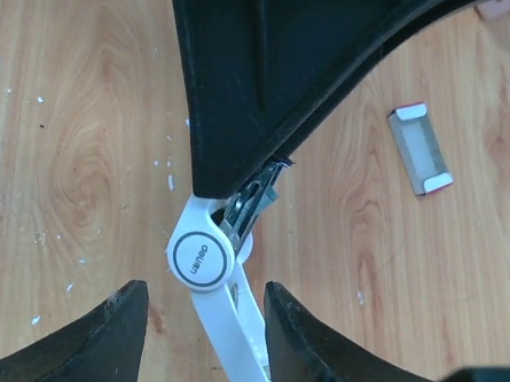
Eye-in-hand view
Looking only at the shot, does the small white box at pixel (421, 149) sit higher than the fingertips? yep
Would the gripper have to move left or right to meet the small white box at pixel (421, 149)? right
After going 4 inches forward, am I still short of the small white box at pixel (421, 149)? yep
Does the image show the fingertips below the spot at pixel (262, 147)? yep
